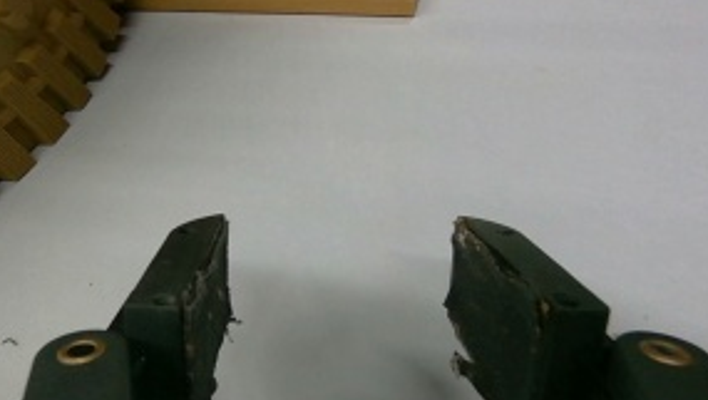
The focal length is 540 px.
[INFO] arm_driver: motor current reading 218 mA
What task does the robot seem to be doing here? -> Unclear; nothing is being handled
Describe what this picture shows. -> Two worn, dark gripper fingers reach over a mostly empty white surface, with a notched wooden-looking object at the upper left and a light brown edge at the top.
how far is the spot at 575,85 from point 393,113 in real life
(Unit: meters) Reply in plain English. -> The real-world distance between point 393,113 and the spot at 575,85 is approximately 0.055 m.
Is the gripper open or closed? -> The gripper is open.
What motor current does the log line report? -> 218 mA
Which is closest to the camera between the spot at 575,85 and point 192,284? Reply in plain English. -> Of the spot at 575,85 and point 192,284, nearest the camera position is point 192,284.
